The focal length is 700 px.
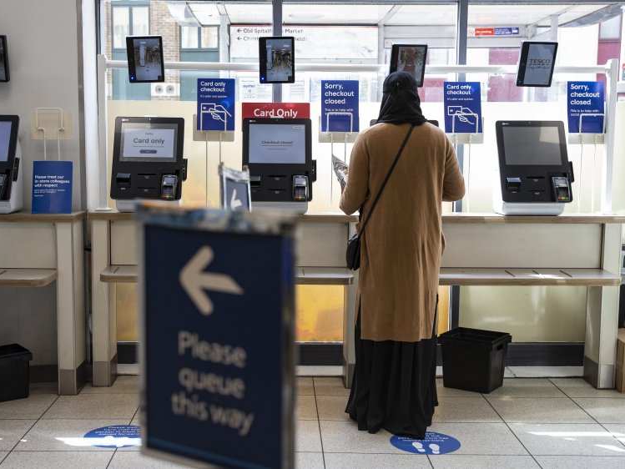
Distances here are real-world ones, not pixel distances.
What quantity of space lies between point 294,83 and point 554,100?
1.80m

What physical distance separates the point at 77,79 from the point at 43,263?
1180 millimetres

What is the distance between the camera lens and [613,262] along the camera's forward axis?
4.48 m

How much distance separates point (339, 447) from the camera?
3439mm

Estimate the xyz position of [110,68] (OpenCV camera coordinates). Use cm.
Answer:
(-130, -107, 445)

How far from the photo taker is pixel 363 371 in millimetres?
3637

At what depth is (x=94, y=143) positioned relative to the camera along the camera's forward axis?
461 centimetres

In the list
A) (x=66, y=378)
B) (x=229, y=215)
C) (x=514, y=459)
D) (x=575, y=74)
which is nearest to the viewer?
(x=229, y=215)

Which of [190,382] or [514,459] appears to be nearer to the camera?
[190,382]

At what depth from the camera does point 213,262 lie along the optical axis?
1436mm

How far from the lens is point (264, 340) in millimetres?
1406

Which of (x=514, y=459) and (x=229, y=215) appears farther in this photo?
(x=514, y=459)

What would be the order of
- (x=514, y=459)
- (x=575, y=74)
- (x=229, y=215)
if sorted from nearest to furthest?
1. (x=229, y=215)
2. (x=514, y=459)
3. (x=575, y=74)

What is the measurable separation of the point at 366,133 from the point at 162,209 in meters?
2.05

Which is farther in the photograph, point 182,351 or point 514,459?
point 514,459

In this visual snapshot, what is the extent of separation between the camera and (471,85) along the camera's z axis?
4.48 metres

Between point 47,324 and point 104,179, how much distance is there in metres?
1.03

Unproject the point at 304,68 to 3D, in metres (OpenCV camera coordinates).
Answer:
(-0.05, -1.07, 4.50)

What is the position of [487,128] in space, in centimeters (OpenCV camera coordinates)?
(120, -73, 487)

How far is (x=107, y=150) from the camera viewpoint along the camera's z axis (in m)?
4.52

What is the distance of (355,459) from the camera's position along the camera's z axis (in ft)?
10.8

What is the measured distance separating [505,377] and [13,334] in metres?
3.24

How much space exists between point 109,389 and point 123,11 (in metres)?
2.55
